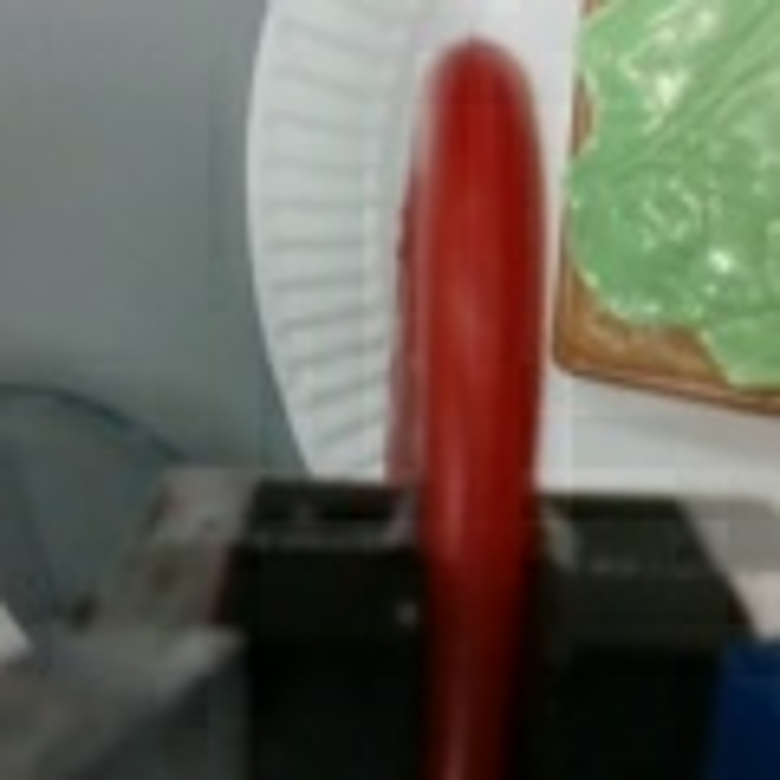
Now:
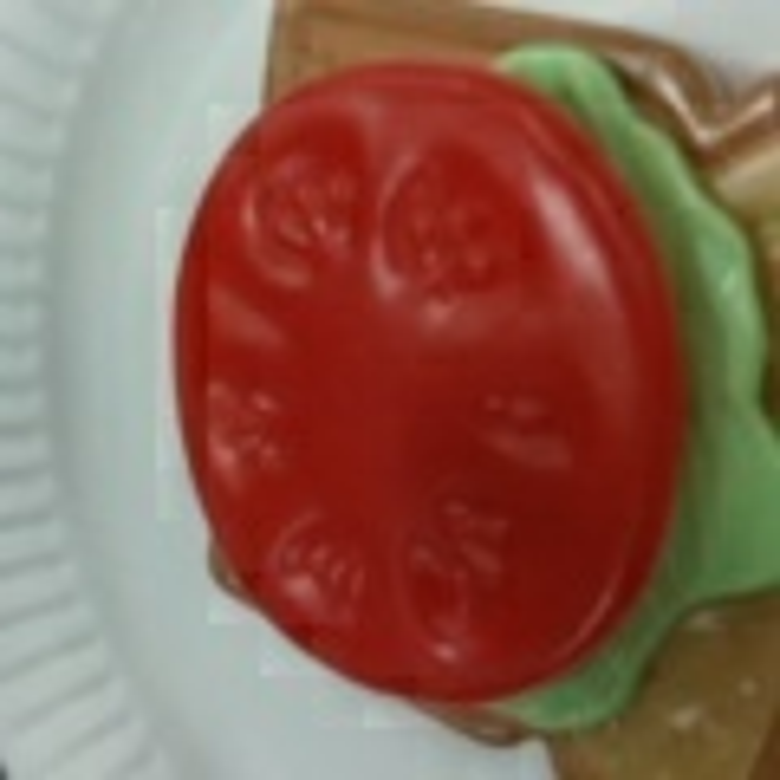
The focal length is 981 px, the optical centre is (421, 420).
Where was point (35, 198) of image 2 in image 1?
[371, 125]
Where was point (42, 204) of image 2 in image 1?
[376, 129]
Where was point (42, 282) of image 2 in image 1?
[375, 191]
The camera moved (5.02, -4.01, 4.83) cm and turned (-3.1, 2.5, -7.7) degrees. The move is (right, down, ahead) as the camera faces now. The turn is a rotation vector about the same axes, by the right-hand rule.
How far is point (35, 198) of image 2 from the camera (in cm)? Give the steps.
Match in image 1: (371, 125)
Lens distortion: small
With the camera's turn undone = (371, 125) rotated by (3.1, -2.5, 7.7) degrees = (371, 58)
Disparity in x = 371 − 35 = 336 px
Pixels from centre = 371 − 421 = -50 px
Depth = (focal length × move right − pixels from centre × move ahead) ÷ disparity = (981 × 5.02 − (-50) × 4.83) ÷ 336 = (4924.62 − (-241.5)) ÷ 336 = 5166.12 ÷ 336 = 15.4 cm
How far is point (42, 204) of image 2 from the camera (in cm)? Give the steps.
Match in image 1: (376, 129)
Lens distortion: small
With the camera's turn undone = (376, 129) rotated by (3.1, -2.5, 7.7) degrees = (376, 63)
Disparity in x = 376 − 42 = 334 px
Pixels from centre = 376 − 421 = -45 px
Depth = (focal length × move right − pixels from centre × move ahead) ÷ disparity = (981 × 5.02 − (-45) × 4.83) ÷ 334 = (4924.62 − (-217.35)) ÷ 334 = 5141.97 ÷ 334 = 15.4 cm
